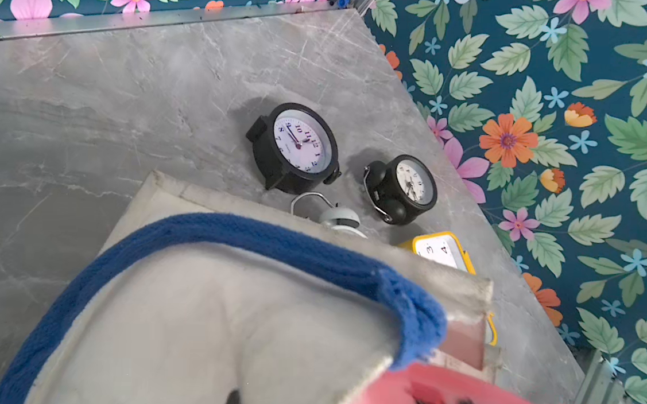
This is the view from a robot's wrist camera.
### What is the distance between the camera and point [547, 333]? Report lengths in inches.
26.7 in

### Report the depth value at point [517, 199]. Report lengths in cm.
72.4 cm

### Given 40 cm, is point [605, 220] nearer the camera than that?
no

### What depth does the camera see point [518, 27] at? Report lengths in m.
0.639 m

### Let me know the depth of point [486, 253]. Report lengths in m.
0.675 m

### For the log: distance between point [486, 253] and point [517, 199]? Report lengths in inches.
4.6 in

